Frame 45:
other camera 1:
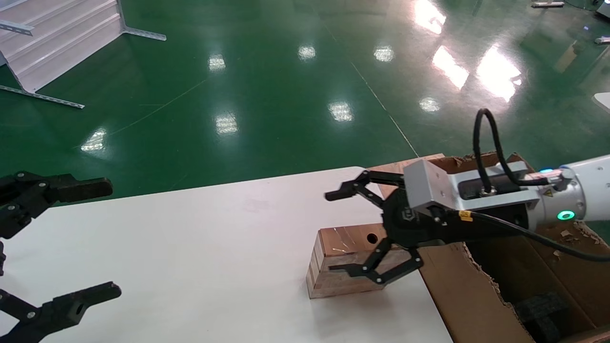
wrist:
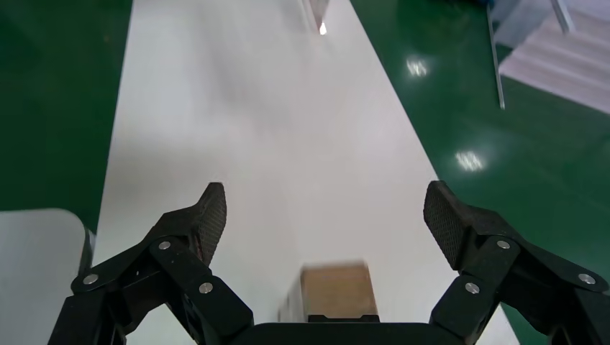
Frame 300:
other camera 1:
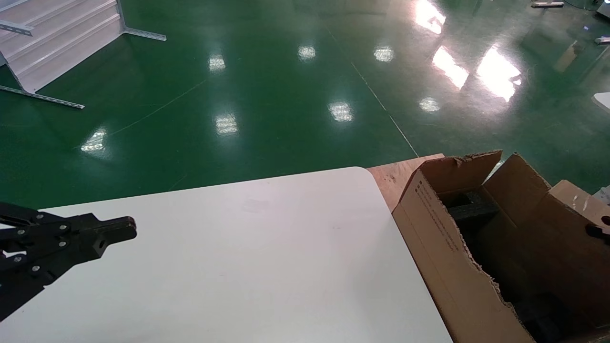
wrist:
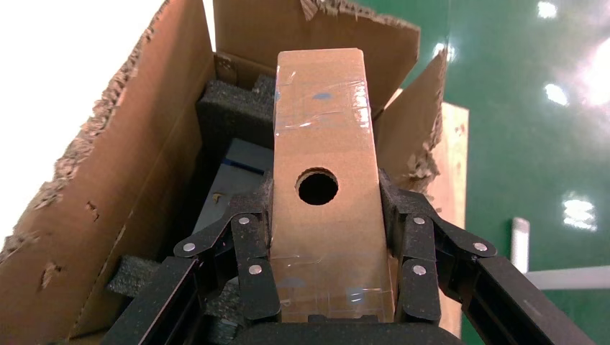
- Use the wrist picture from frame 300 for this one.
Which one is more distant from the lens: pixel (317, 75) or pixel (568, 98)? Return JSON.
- {"value": "pixel (568, 98)"}
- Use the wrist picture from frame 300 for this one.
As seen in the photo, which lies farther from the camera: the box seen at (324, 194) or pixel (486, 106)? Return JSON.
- {"value": "pixel (486, 106)"}
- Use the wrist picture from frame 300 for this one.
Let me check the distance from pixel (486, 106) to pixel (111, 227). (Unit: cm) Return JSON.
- {"value_cm": 160.7}
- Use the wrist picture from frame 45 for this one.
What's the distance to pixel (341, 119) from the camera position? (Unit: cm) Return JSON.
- {"value_cm": 59.3}
